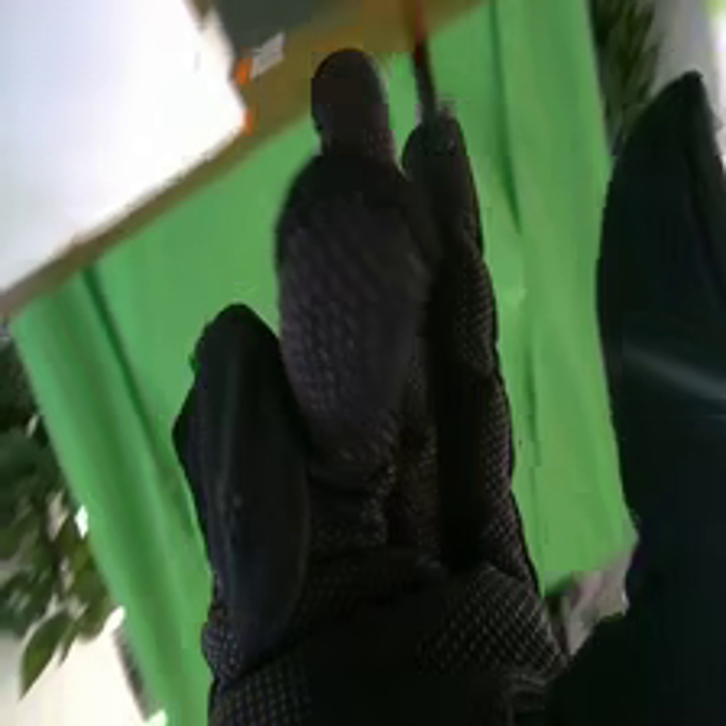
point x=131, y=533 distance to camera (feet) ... 4.0
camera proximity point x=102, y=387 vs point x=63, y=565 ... point x=102, y=387
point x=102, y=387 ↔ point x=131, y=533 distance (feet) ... 0.9
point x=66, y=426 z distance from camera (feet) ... 3.7
